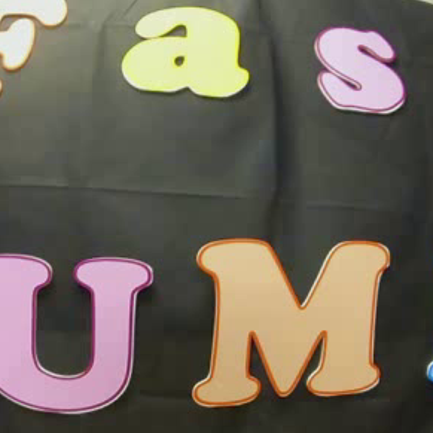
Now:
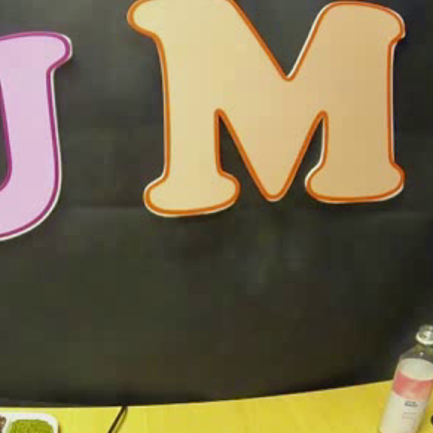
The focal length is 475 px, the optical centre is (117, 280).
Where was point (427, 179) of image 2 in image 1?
[397, 372]
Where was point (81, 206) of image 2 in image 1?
[142, 394]
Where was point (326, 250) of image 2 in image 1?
[318, 427]
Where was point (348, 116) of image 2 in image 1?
[342, 333]
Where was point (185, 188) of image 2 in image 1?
[222, 387]
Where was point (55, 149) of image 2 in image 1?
[130, 352]
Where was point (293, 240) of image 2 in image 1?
[295, 420]
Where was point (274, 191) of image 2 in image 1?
[284, 389]
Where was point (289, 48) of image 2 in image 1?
[305, 282]
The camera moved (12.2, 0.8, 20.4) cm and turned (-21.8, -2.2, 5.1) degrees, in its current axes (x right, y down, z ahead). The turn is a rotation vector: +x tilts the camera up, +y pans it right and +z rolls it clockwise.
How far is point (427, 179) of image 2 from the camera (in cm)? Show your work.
Match in image 1: (397, 372)
Lens distortion: too large to triangulate
Depth by eye ≈ 54.1 cm
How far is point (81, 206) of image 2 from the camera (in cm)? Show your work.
Match in image 1: (142, 394)
Lens distortion: too large to triangulate
Depth by eye ≈ 58.2 cm
